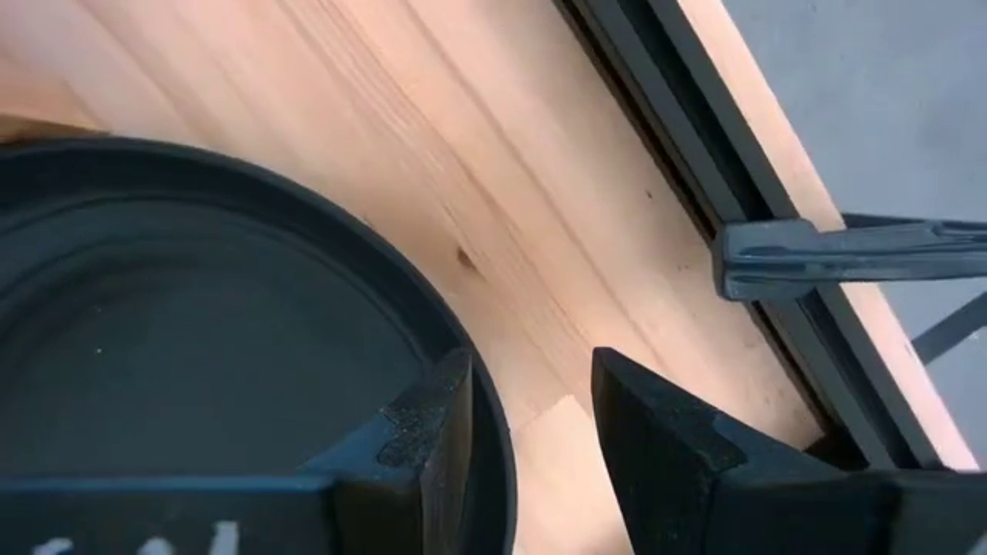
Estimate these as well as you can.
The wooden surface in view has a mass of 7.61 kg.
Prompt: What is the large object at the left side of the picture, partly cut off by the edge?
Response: It is a round, black, shallow object with a raised rim, resembling a plate or a tray.

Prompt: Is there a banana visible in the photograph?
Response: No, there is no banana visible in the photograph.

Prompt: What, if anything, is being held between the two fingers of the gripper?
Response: Nothing is being held.

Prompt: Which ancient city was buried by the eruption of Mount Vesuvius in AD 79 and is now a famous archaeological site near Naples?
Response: The city was Pompeii.

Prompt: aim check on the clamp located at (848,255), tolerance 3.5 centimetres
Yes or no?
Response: No.

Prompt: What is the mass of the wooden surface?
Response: 7.61 kg

